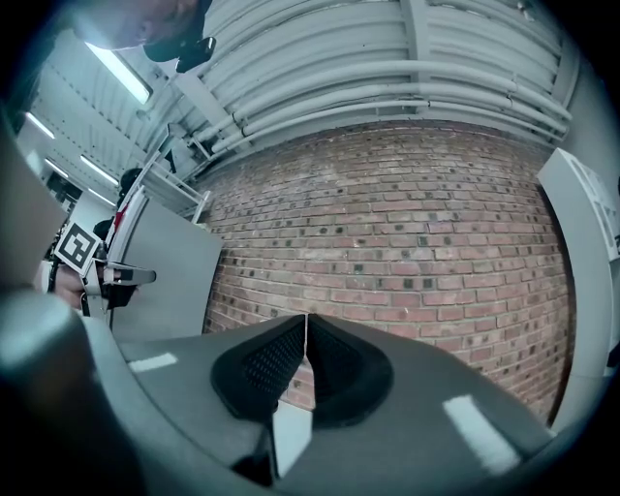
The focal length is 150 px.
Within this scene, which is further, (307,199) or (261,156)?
(261,156)

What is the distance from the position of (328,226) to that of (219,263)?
745 millimetres

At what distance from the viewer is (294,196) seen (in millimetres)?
854

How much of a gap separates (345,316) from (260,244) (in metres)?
0.57

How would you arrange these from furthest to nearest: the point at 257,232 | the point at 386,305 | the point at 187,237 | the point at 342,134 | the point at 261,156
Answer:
the point at 261,156, the point at 342,134, the point at 257,232, the point at 187,237, the point at 386,305

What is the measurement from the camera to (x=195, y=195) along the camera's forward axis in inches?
43.85

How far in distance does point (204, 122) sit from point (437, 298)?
2.52 metres

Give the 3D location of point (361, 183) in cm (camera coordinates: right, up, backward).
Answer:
(28.9, 31.3, -71.6)

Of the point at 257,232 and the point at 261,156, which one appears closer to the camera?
the point at 257,232

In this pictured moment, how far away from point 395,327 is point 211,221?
4.624ft

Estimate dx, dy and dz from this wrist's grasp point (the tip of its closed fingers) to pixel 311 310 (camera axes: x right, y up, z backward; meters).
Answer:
(0.025, -0.229, -0.470)

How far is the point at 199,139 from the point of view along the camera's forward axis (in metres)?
1.17

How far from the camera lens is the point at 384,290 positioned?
507mm

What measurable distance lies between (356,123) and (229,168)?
1343mm

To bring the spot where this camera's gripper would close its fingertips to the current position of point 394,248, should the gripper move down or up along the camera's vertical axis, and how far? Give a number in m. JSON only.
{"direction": "up", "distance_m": 0.030}

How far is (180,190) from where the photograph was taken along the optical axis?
3.184 ft

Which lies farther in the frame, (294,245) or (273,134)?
(273,134)

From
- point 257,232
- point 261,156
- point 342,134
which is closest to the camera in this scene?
point 257,232

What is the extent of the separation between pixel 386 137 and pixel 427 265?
0.86 m

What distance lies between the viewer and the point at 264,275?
2.365 ft

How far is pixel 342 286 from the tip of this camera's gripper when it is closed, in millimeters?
503

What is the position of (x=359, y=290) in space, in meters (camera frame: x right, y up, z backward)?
(0.207, -0.186, -0.541)

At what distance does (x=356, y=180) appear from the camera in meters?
0.73

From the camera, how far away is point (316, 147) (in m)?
0.97

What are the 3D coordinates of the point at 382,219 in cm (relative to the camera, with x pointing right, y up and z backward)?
(33.6, 10.5, -60.9)

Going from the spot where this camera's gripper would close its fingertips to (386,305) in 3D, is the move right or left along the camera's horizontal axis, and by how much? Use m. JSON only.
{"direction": "right", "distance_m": 0.302}

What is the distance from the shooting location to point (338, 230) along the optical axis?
2.190ft
